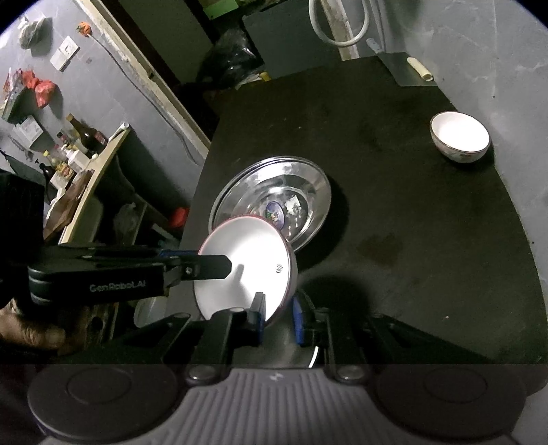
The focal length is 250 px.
Can you tell me which is farther away, the pale handle at (419,71) or the table at (393,191)?
the pale handle
Tell me by how much point (365,93) is farther from the camera than point (357,254).
roughly 14.0 centimetres
ok so the bowl at (249,246) and point (346,67), which one is further away from the camera in this shot
point (346,67)
